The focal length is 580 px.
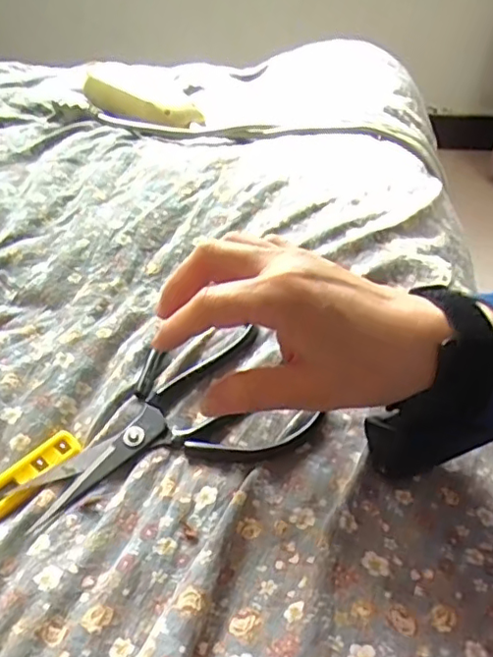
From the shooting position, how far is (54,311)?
0.420 m

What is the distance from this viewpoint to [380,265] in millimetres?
409

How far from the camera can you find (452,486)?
1.063 feet

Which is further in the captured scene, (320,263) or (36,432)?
(36,432)

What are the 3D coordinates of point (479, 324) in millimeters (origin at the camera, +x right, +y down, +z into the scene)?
(111, -2, 276)

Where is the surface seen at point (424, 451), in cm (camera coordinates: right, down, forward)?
(9.5, 6.5, 31.0)

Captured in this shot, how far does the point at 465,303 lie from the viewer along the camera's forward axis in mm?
290

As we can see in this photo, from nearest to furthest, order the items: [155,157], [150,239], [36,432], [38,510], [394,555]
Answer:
[394,555]
[38,510]
[36,432]
[150,239]
[155,157]

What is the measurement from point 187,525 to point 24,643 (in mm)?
87

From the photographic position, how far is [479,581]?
0.284m

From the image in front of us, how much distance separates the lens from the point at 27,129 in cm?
61.0

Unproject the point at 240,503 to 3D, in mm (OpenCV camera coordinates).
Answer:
(-3, 88, 294)

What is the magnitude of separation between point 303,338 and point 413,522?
11.6cm

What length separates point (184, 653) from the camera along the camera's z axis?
0.241 meters

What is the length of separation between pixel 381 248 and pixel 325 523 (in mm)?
214

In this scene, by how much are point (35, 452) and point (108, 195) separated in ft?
0.795

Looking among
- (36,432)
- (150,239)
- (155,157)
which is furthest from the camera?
(155,157)

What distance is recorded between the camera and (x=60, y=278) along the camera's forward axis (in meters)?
0.436

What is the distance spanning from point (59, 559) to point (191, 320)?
0.440 feet

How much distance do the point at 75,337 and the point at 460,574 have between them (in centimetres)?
27.1

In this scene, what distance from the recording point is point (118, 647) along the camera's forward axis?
261 mm

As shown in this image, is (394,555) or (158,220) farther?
(158,220)
